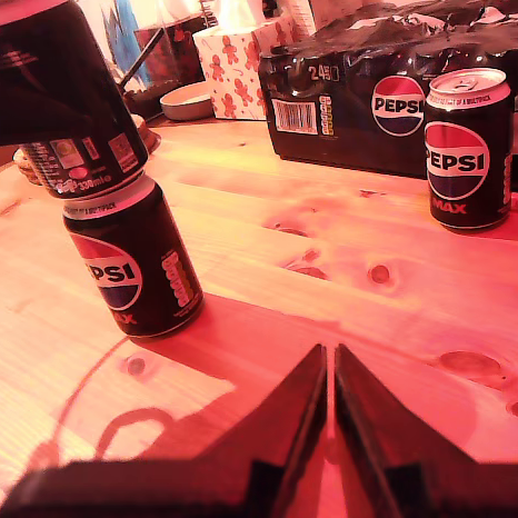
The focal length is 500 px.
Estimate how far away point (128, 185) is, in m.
0.311
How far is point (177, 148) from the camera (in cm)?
71.7
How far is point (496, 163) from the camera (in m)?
0.377
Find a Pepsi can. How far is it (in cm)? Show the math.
Position in the image: (468, 101)
Endpoints: (469, 69), (469, 228)
Apparent span = 228 - 69 = 159 px
Actual span: about 12.2 cm
Distance = focal length * actual span / apparent span = 500 * 12.2 / 159 = 38.4 cm
